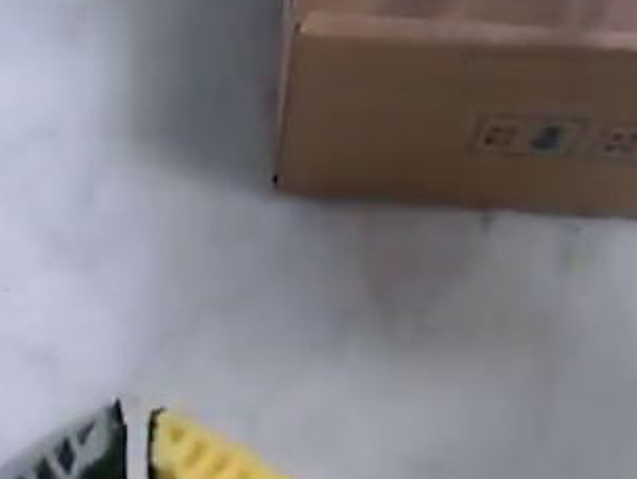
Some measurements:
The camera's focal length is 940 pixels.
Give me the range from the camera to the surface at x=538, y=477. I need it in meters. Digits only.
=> 0.178
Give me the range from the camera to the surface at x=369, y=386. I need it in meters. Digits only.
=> 0.182
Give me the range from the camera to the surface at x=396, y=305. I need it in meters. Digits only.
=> 0.191
